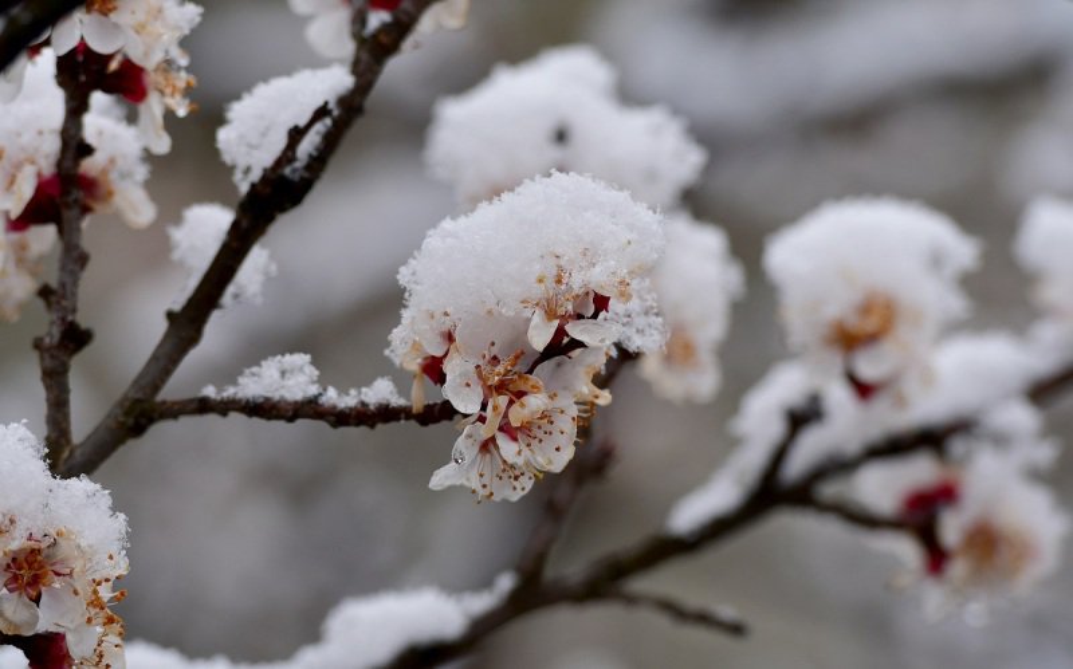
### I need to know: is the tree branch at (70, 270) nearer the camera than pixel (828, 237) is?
Yes.

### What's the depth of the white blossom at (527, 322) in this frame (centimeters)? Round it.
27

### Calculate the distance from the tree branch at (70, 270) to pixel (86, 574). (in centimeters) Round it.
6

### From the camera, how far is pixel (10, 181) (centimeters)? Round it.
31

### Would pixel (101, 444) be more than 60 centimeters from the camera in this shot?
No.

